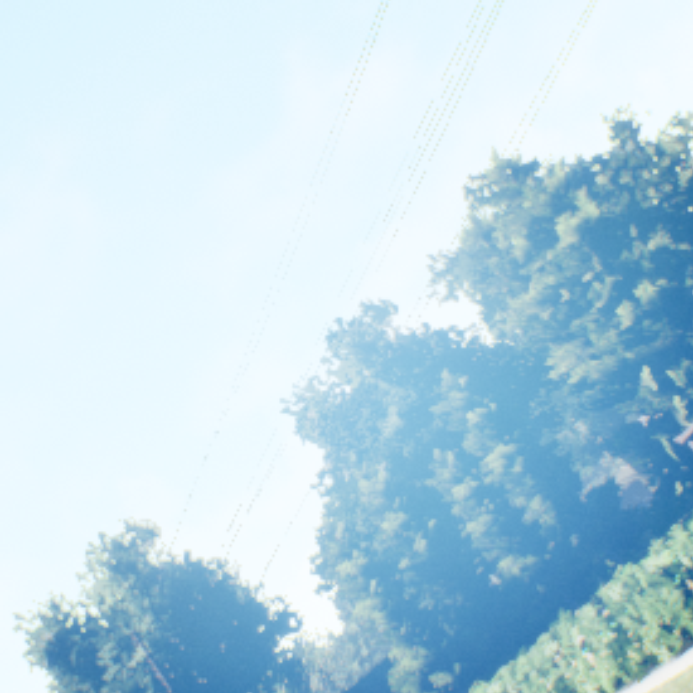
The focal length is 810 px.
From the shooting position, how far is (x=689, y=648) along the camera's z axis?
1527cm

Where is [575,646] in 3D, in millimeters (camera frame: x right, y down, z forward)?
(4795, 6361, 17051)

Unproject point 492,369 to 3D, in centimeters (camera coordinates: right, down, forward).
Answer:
(1262, 218, 7124)

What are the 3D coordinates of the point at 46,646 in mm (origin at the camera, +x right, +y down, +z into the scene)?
(-19595, 19642, 50893)

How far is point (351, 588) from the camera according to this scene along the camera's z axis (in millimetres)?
41677

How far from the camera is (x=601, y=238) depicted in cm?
5130

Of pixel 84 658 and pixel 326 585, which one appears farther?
pixel 326 585

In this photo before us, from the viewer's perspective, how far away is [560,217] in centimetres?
4965

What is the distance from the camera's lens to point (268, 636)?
6347 cm

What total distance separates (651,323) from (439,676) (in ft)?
80.1

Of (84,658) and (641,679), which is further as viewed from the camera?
(84,658)

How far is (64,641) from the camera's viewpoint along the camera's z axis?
52.7 metres

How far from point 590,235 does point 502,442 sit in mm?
14123

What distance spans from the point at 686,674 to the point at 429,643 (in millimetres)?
28310

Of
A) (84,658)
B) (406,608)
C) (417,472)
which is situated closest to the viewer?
(406,608)

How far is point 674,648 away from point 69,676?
147 ft

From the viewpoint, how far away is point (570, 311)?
53874mm

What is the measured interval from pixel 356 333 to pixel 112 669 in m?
28.4

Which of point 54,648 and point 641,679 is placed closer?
point 641,679

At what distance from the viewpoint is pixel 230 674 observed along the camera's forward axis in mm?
55941

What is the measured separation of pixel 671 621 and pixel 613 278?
38.0 m

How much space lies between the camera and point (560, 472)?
163ft

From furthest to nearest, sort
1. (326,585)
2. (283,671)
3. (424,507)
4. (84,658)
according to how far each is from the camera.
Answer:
(326,585) → (283,671) → (84,658) → (424,507)
